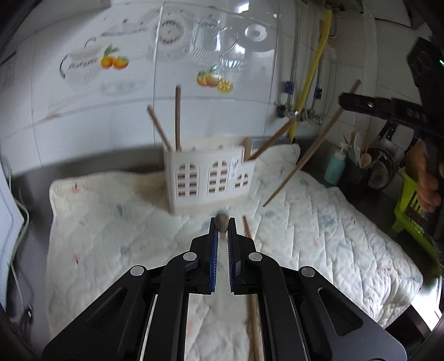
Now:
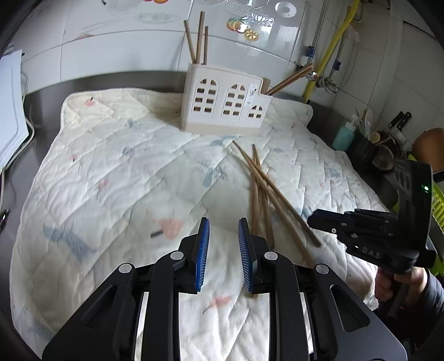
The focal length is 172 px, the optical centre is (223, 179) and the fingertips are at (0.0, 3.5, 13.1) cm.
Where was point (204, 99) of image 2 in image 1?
[186, 184]
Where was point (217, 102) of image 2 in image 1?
[200, 184]
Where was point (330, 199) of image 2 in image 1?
[325, 256]
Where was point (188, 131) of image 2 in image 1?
[178, 214]
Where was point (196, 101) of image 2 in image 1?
[179, 187]
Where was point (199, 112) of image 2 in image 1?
[184, 197]
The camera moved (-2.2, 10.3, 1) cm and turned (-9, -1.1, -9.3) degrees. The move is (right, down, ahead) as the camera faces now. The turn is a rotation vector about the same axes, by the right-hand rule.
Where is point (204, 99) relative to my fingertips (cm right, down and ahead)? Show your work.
In image 1: (186, 184)
Lens distortion: too large to triangulate
Depth by eye ≈ 30.4 cm
Right of the camera ≈ -3.8 cm
Down from the camera ≈ -15.4 cm
Offset = (right, down, depth) − fingertips = (-3.8, -15.4, 30.4) − (0.0, 3.5, 13.1) = (-3.8, -18.9, 17.3) cm
If I closed now, would that point be between the fingertips? no
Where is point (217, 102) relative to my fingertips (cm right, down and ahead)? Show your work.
In image 1: (200, 184)
Lens distortion: too large to triangulate
Depth by eye ≈ 31.5 cm
Right of the camera ≈ -1.3 cm
Down from the camera ≈ -15.2 cm
Offset = (right, down, depth) − fingertips = (-1.3, -15.2, 31.5) − (0.0, 3.5, 13.1) = (-1.3, -18.7, 18.4) cm
If I closed now, would that point be between the fingertips? no
